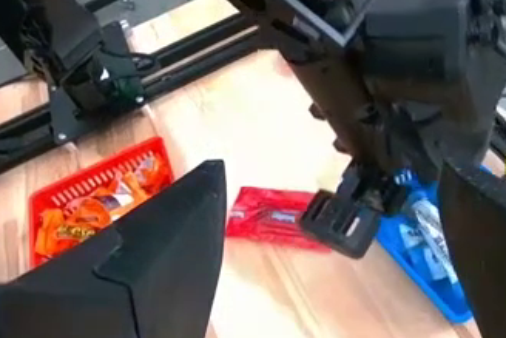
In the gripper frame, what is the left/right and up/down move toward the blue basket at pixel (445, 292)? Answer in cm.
You'd move 11.1 centimetres right and 23.4 centimetres down.

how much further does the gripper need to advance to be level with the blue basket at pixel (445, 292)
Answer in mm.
224 millimetres in the pointing direction.

